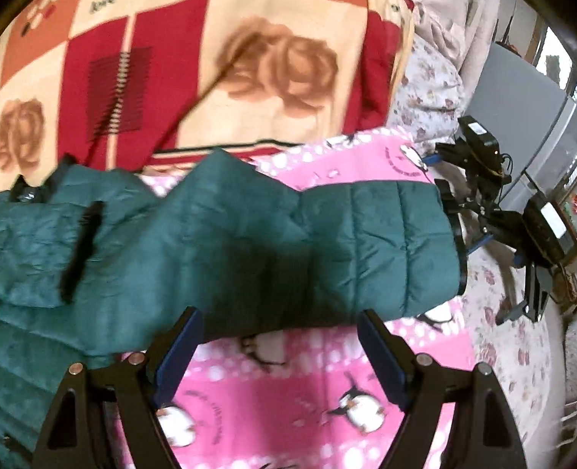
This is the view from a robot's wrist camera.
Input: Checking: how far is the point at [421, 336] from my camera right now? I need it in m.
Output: Approx. 0.166m
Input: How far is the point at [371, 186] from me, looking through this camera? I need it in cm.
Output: Approx. 21.5cm
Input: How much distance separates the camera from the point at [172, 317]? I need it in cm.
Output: Approx. 13.1cm
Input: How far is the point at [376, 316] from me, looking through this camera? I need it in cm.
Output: Approx. 9.8cm
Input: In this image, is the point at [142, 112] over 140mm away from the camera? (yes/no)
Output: Yes
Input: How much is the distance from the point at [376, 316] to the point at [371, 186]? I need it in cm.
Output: Approx. 15.0cm
